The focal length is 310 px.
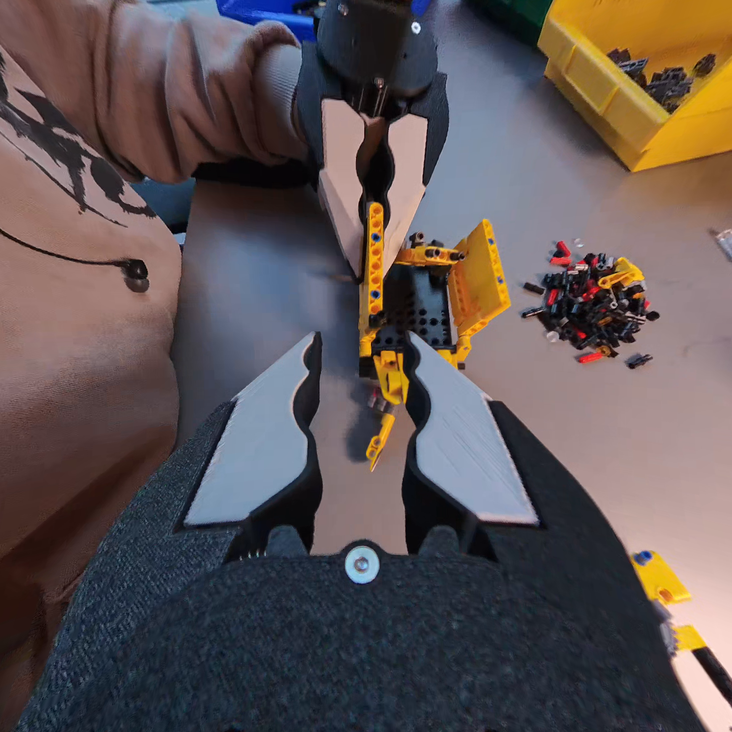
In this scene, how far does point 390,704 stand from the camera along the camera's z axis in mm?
38

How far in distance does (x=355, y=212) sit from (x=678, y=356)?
10.24 inches

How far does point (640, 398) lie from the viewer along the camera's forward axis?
22.0 centimetres

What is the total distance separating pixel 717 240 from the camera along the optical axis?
0.887ft

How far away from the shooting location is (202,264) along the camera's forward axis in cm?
28.3

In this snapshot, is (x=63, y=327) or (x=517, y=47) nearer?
(x=63, y=327)

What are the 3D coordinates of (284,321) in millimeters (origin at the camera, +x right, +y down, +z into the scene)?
(-68, -37, 256)

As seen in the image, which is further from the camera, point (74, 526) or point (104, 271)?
point (104, 271)

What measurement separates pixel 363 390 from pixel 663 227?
311mm

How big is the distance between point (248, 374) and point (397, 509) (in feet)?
0.482

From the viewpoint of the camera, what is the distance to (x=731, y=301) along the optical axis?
0.247 metres

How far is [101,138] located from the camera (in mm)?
270

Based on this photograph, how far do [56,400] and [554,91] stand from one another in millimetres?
550

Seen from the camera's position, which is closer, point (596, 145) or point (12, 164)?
point (12, 164)

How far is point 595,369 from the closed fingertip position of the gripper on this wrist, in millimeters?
189

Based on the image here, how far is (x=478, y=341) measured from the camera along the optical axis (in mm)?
242

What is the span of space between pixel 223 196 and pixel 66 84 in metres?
0.122

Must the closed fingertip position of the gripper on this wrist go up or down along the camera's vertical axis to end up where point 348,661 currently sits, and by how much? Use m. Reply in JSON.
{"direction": "down", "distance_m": 0.054}

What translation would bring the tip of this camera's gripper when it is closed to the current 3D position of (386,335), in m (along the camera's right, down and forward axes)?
(0.013, -0.005, 0.049)

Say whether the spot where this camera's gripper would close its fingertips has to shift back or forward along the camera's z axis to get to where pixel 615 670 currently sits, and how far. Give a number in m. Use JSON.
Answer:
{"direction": "back", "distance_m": 0.112}

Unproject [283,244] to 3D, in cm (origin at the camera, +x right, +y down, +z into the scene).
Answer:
(-7.7, -11.4, 28.8)

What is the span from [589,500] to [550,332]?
0.676 feet

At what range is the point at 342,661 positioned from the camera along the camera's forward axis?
0.136ft

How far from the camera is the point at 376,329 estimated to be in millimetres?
163

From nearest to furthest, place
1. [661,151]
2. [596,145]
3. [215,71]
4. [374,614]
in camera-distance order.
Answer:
[374,614]
[215,71]
[661,151]
[596,145]

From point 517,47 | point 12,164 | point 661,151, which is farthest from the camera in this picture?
point 517,47

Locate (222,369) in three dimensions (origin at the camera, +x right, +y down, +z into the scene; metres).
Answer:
(-0.113, 0.003, 0.241)
